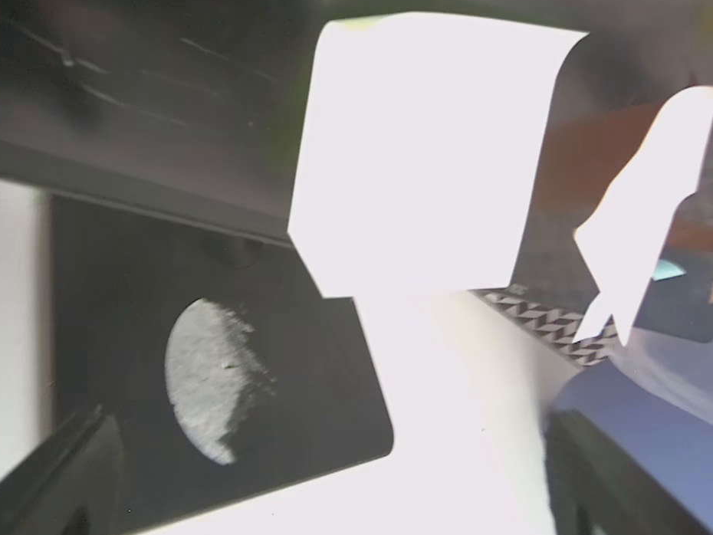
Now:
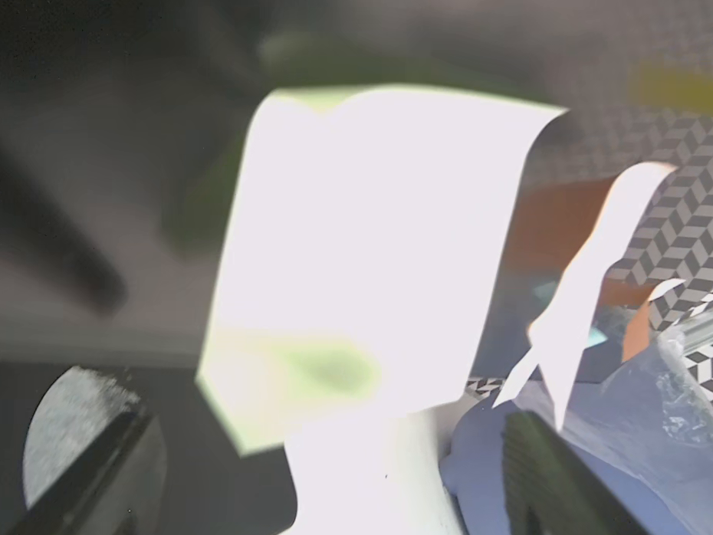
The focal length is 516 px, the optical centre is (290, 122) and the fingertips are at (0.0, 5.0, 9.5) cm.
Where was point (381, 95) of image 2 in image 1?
[411, 17]
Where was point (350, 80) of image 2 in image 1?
[392, 11]
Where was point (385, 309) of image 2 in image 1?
[427, 203]
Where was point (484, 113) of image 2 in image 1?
[510, 34]
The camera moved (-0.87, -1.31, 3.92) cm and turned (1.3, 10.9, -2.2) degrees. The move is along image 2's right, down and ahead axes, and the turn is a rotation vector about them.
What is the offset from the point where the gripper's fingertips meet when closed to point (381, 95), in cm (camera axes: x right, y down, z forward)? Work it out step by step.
In image 1: (411, 17)
Lens distortion: small
With the camera's turn undone = (411, 17) rotated by (-1.3, -10.9, 2.2) degrees = (314, 34)
Disparity in x = 314 − 381 = -67 px
Pixels from centre = 314 − 290 = 24 px
Depth = (focal length × move right − pixels from centre × move ahead) / disparity = (516 × (-0.87) − 24 × 3.92) / (-67) = (-448.92 − 94.08) / (-67) = -543 / (-67) = 8.1 cm
Right of the camera = (x − centre x) × depth / focal length = (381 − 290) × 8.1 / 516 = 1.4 cm
Down from the camera = (y − centre y) × depth / focal length = (95 − 122) × 8.1 / 516 = -0.4 cm
Offset = (right, down, depth) − fingertips = (1.4, -0.4, 8.1) − (0.0, 5.0, 9.5) = (1.4, -5.4, -1.4) cm
Is that point where the fingertips would close? no
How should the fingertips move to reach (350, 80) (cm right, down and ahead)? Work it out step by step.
In image 1: (392, 11)
Lens distortion: small
With the camera's turn undone = (392, 11) rotated by (-1.3, -10.9, 2.2) degrees = (296, 27)
Disparity in x = 296 − 350 = -54 px
Pixels from centre = 296 − 290 = 6 px
Depth = (focal length × move right − pixels from centre × move ahead) / disparity = (516 × (-0.87) − 6 × 3.92) / (-54) = (-448.92 − 23.52) / (-54) = -472.44 / (-54) = 8.7 cm
Right of the camera = (x − centre x) × depth / focal length = (350 − 290) × 8.7 / 516 = 1.0 cm
Down from the camera = (y − centre y) × depth / focal length = (80 − 122) × 8.7 / 516 = -0.7 cm
Offset = (right, down, depth) − fingertips = (1.0, -0.7, 8.7) − (0.0, 5.0, 9.5) = (1.0, -5.7, -0.8) cm
Is that point where the fingertips would close? no
